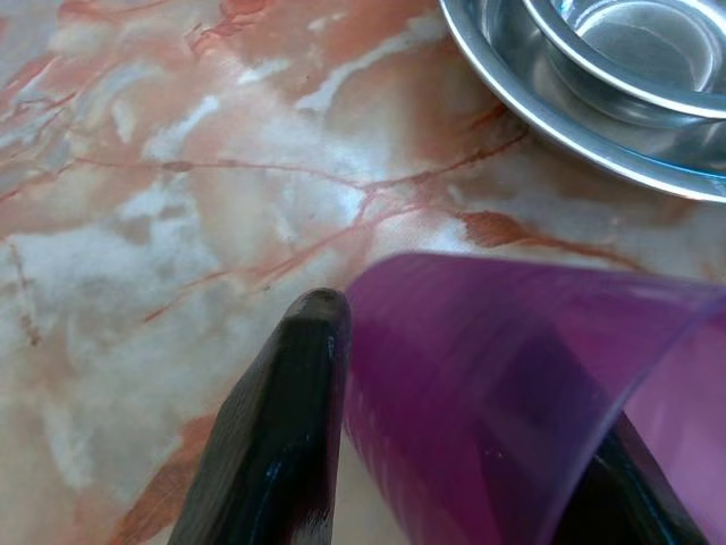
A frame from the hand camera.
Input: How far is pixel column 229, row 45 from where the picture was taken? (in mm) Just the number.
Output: 202
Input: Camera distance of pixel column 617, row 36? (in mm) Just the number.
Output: 187
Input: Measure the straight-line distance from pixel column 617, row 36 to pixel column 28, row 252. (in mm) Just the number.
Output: 252
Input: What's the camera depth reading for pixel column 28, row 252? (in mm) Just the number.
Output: 178
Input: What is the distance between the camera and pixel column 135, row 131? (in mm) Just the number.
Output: 191
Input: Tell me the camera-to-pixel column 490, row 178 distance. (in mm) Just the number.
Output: 174
